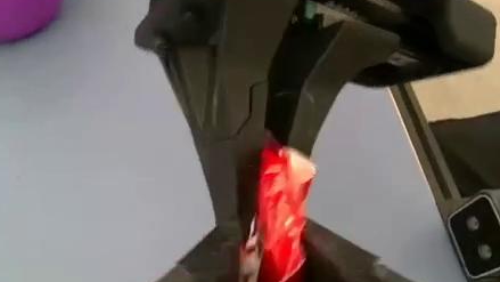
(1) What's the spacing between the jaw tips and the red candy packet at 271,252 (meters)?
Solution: 0.020 meters
